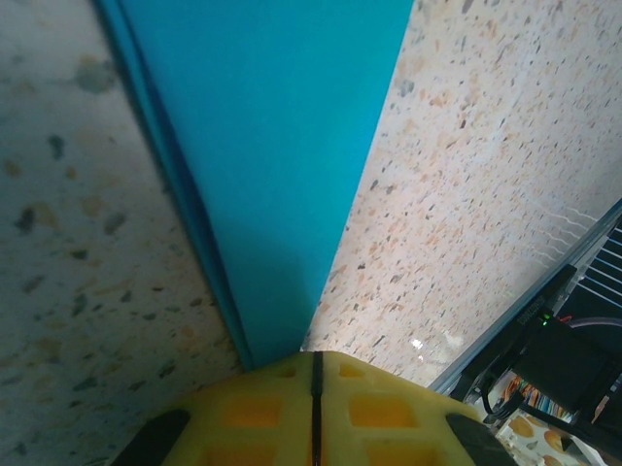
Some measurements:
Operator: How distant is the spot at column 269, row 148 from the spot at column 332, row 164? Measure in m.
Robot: 0.014 m
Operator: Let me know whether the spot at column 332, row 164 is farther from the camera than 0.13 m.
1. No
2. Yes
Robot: 1
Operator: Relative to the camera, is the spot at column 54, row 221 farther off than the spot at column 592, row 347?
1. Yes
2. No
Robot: 2
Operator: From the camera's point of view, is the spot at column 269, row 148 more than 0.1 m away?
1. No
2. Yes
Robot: 1
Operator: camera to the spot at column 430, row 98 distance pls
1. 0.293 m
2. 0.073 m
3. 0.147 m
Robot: 2
